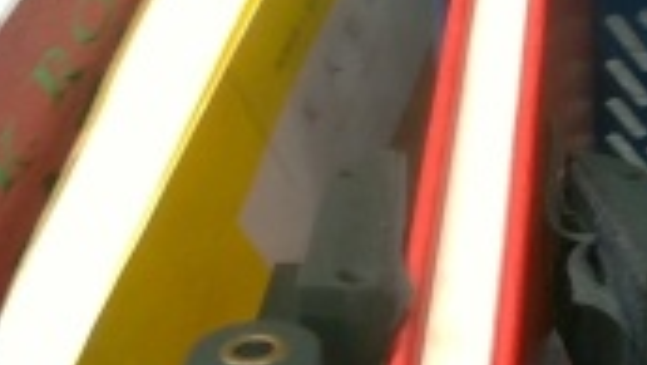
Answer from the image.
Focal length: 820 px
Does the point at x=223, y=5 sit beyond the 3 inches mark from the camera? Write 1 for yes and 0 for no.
1
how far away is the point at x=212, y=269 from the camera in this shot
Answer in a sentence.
From the lens, the point at x=212, y=269 is about 5.4 inches away.
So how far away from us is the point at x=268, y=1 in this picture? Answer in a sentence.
The camera is separated from the point at x=268, y=1 by 5.8 inches.
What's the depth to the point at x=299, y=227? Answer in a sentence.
The estimated depth of the point at x=299, y=227 from the camera is 6.4 inches.
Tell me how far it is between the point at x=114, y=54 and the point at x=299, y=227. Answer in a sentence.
The estimated distance from the point at x=299, y=227 to the point at x=114, y=54 is 1.9 inches.
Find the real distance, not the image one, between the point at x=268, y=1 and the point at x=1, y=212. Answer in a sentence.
The straight-line distance between the point at x=268, y=1 and the point at x=1, y=212 is 2.2 inches.
